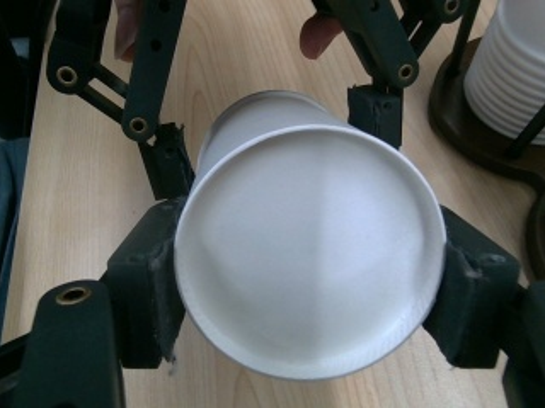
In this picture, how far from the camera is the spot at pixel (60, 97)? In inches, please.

around 11.0 inches

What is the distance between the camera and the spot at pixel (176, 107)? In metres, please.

around 0.258 metres

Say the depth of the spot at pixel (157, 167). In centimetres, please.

around 12.2 centimetres

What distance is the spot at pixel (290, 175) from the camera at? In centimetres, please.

around 7.1 centimetres

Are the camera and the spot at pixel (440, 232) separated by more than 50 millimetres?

yes

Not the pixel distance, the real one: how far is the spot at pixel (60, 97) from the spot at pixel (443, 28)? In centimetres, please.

around 28.8 centimetres

